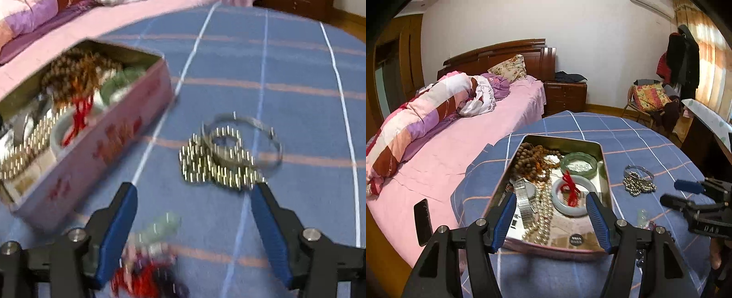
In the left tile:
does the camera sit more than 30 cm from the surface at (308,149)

No.

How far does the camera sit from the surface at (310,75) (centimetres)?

Approximately 24.3 cm.

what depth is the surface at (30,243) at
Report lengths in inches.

Approximately 6.6 in.

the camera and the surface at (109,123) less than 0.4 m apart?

Yes.

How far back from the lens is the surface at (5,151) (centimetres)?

Approximately 22.4 cm.

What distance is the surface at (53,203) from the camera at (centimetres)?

Approximately 16.8 cm.

